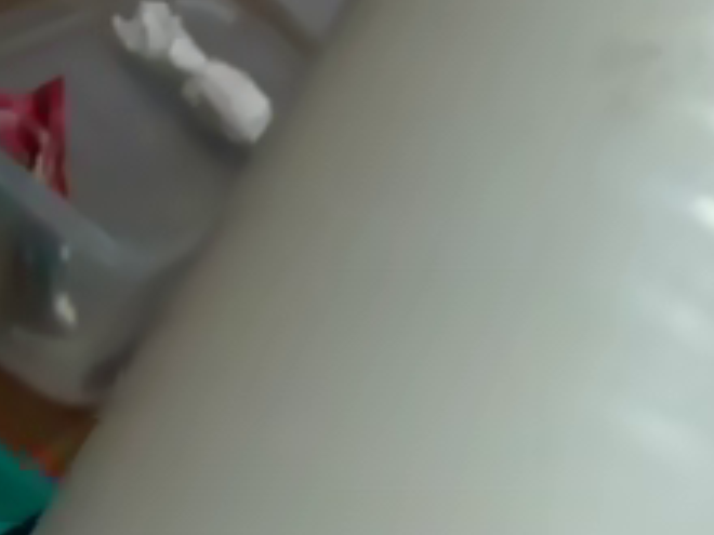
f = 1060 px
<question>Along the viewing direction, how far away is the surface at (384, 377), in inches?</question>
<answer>2.7 in</answer>
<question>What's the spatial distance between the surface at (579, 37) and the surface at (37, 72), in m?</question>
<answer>0.532 m</answer>
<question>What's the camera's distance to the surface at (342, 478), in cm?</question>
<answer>6.6 cm</answer>
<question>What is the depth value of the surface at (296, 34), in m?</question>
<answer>0.671 m</answer>
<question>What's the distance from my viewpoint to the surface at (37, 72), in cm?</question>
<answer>57.0 cm</answer>
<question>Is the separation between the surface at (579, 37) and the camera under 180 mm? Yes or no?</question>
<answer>yes</answer>
